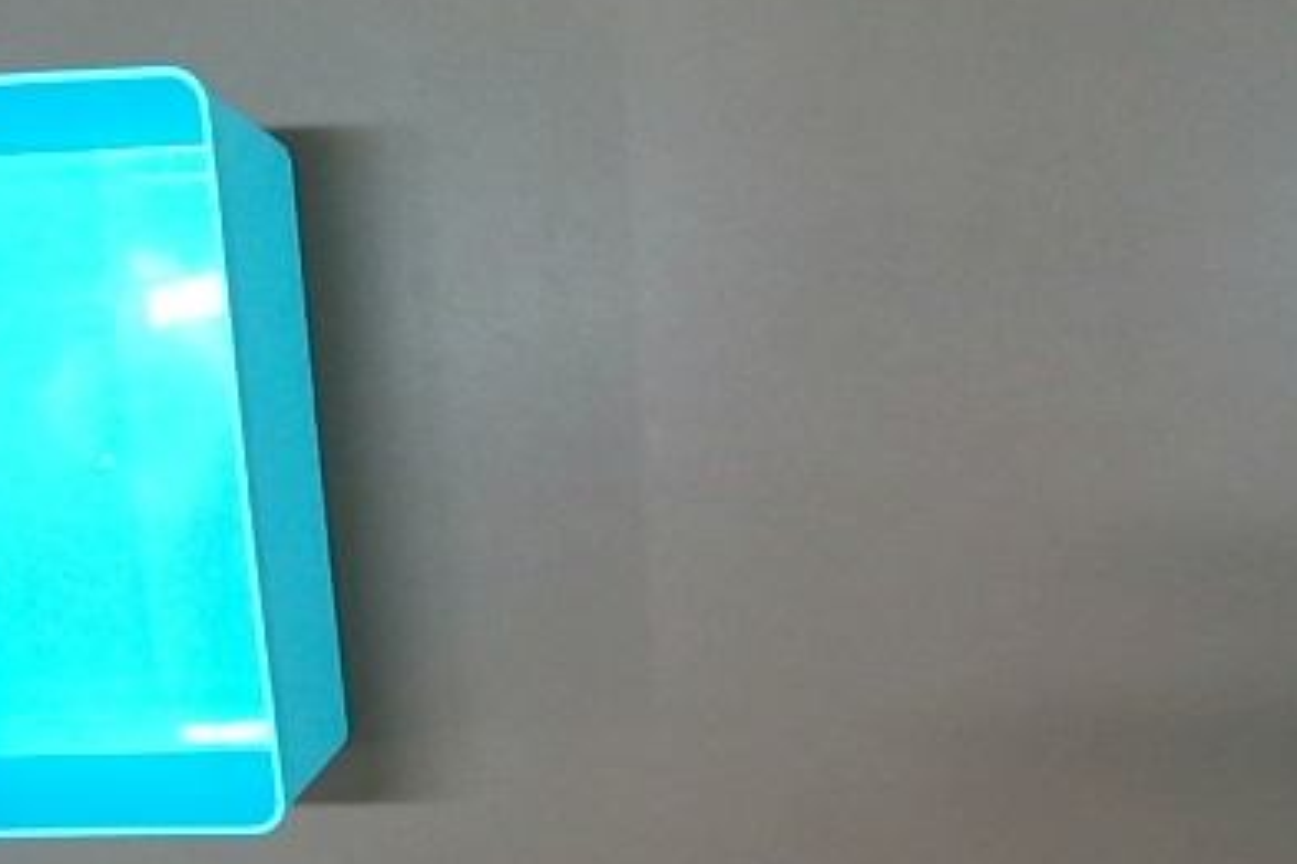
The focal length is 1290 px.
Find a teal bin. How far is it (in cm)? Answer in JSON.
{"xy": [44, 584], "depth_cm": 64.8}
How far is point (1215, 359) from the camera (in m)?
0.613
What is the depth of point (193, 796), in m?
0.602
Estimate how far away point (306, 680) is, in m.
0.602
